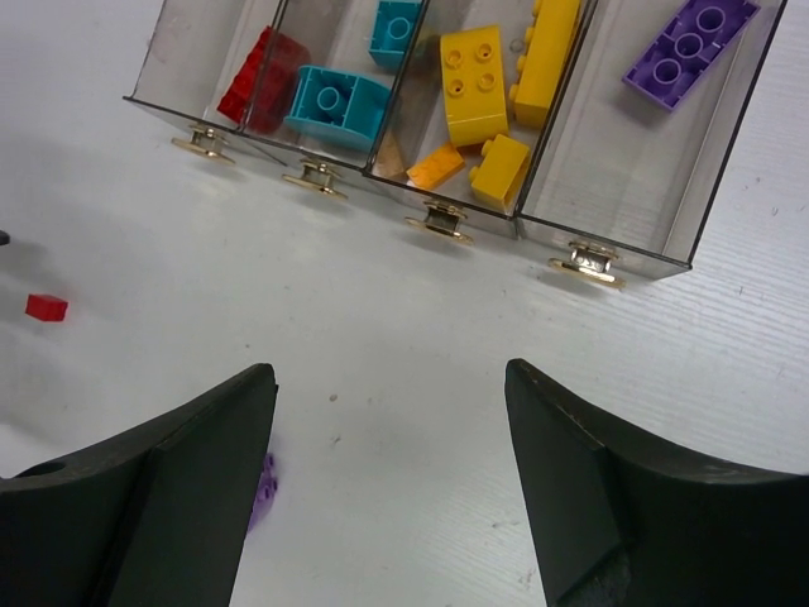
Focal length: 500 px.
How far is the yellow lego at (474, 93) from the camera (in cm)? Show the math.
Physical size ≈ 5.8 cm
Endpoints: (468, 30), (479, 142)
Size in pixels = sqrt((479 - 468)^2 + (142 - 30)^2) = 113 px
Depth = focal length * physical size / size in pixels = 500 * 5.8 / 113 = 25.7 cm
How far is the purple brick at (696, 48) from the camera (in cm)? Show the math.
Physical size ≈ 3.1 cm
Endpoints: (668, 24), (712, 62)
Size in pixels = sqrt((712 - 668)^2 + (62 - 24)^2) = 58 px
Depth = focal length * physical size / size in pixels = 500 * 3.1 / 58 = 26.7 cm
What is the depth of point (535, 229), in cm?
24.7
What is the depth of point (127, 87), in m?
0.37
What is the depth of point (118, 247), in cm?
36.6
